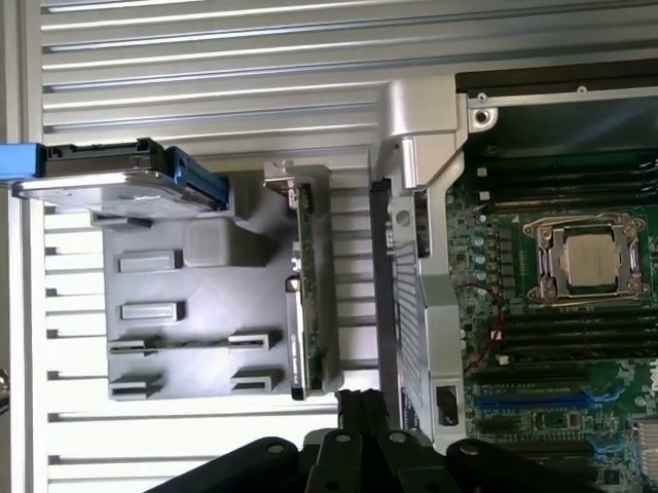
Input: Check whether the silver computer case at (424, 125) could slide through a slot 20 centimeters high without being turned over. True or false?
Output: True.
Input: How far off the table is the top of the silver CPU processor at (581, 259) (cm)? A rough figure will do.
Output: Its top is 3 centimeters up.
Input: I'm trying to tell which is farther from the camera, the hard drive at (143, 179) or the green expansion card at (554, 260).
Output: That would be the green expansion card.
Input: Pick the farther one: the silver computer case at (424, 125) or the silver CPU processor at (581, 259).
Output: The silver CPU processor is farther.
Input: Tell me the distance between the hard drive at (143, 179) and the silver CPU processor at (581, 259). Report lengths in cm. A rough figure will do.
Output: ~34 centimeters
